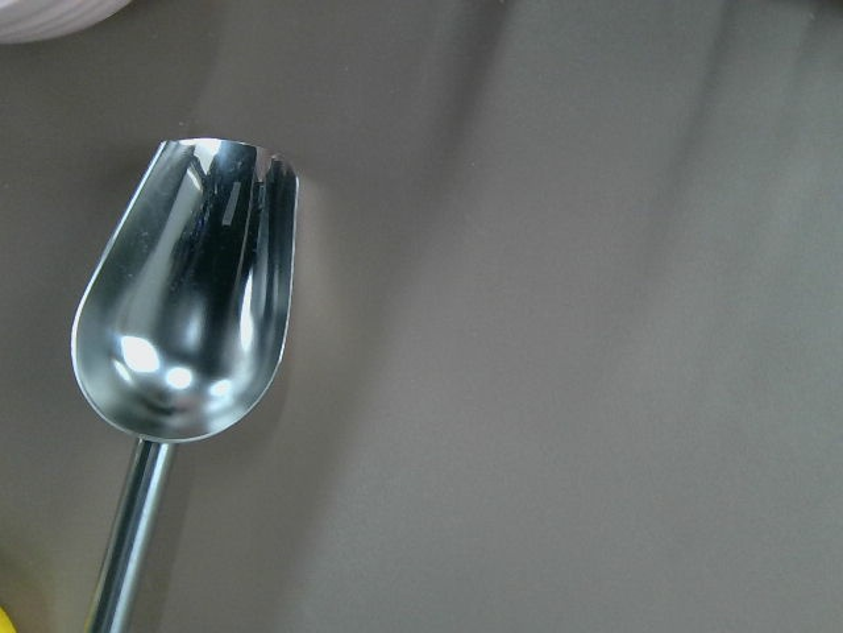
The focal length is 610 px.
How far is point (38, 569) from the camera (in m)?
0.33
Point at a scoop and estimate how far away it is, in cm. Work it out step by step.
Location: (179, 326)
Endpoints: (71, 340), (238, 420)
Size in pixels = sqrt((238 - 71)^2 + (420 - 340)^2) = 185 px
Real size ≈ 8.4 cm
Depth = focal length * real size / size in pixels = 610 * 8.4 / 185 = 27.7 cm
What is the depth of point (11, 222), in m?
0.32
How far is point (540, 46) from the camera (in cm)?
29.6
